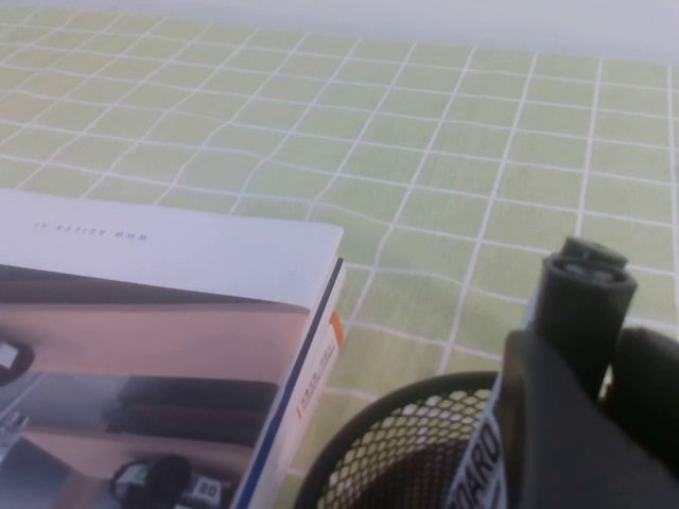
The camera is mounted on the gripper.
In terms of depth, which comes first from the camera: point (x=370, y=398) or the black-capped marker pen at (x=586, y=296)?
the black-capped marker pen at (x=586, y=296)
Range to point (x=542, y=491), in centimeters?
7.2 centimeters
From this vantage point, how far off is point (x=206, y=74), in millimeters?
528 millimeters
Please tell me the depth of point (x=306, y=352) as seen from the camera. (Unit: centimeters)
23.0 centimeters
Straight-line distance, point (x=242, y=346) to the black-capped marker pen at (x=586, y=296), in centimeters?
12.2 centimeters
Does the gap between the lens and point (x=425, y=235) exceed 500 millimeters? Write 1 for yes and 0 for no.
0
